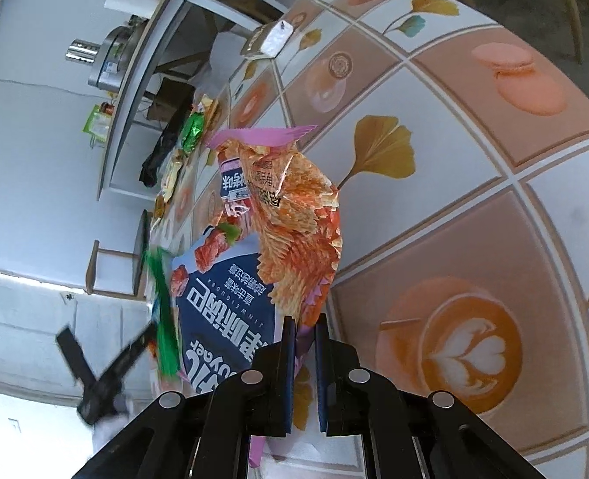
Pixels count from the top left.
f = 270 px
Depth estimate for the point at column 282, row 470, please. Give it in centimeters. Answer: 11.6cm
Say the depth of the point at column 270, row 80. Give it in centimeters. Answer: 25.5cm
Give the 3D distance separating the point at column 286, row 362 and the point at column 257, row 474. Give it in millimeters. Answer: 130mm
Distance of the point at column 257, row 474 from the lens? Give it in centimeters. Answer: 13.1cm
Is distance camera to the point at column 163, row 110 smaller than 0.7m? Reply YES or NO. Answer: NO
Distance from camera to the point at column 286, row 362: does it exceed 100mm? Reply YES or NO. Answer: NO
